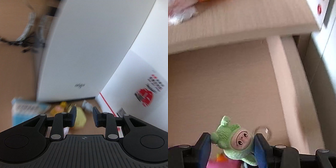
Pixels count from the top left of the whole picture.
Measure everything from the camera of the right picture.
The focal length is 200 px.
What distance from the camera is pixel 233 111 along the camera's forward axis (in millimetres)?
332

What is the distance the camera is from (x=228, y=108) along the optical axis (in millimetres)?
335

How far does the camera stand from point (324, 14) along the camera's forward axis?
0.25 m

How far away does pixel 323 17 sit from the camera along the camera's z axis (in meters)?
0.26

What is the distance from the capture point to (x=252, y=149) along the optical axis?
0.12 m

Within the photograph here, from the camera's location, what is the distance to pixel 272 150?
0.326 feet

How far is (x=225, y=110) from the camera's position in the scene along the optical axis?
33.2 centimetres

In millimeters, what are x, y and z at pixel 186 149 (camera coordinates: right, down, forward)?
(-32, 33, 90)

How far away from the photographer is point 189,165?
8.5cm

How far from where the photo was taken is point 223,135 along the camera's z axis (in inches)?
4.78
